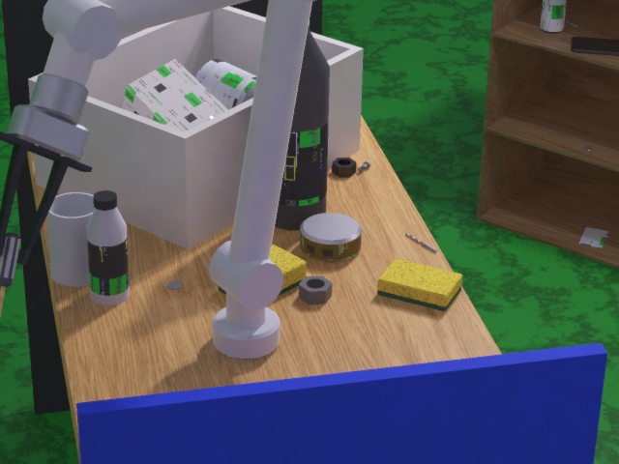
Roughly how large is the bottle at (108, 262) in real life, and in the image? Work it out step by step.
True size ≈ 15.4 cm
Edges: (105, 190), (110, 304)
Size in the image = sqrt((110 - 105)^2 + (304 - 190)^2) = 114 px
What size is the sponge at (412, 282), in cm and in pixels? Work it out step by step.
True size ≈ 10.3 cm
Edges: (381, 275), (457, 294)
Size in the image = sqrt((457 - 381)^2 + (294 - 275)^2) = 78 px
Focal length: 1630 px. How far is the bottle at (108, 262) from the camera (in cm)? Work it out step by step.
Depth = focal length * true size / size in the image = 1630 * 15.4 / 114 = 220.2 cm
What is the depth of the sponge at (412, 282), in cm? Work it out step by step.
Depth = focal length * true size / size in the image = 1630 * 10.3 / 78 = 215.2 cm
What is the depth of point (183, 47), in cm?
257.0
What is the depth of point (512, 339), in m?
3.442
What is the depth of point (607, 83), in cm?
389.6
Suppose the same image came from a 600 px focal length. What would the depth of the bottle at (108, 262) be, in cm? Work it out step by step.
Depth = focal length * true size / size in the image = 600 * 15.4 / 114 = 81.1 cm
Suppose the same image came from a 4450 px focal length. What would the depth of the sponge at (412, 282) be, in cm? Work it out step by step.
Depth = focal length * true size / size in the image = 4450 * 10.3 / 78 = 587.6 cm
